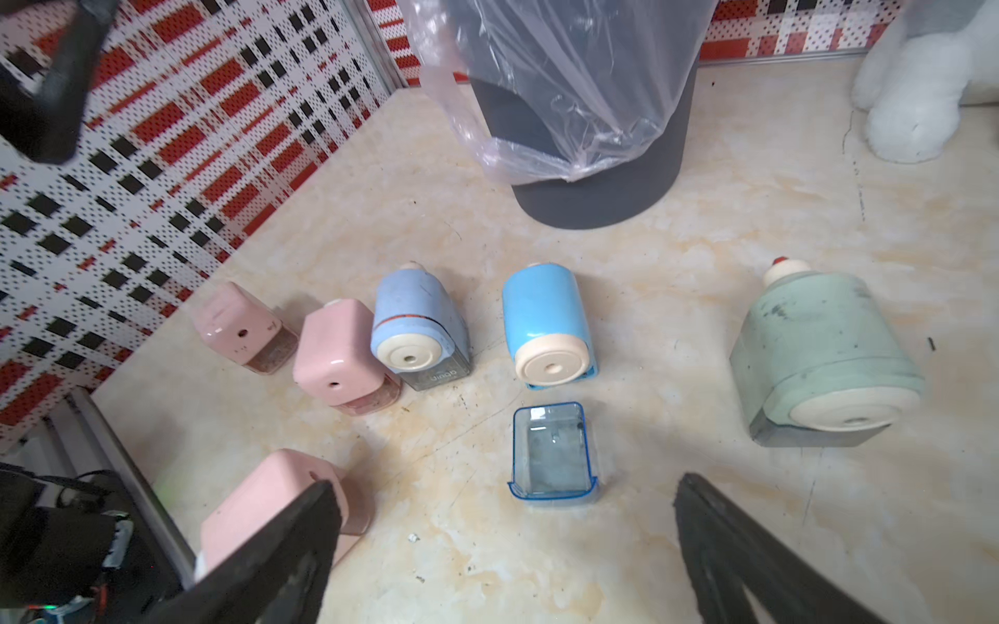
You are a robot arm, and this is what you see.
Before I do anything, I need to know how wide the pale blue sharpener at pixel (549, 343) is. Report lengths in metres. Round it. Approximately 0.05 m.
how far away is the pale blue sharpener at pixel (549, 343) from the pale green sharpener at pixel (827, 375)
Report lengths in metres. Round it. Approximately 0.13 m.
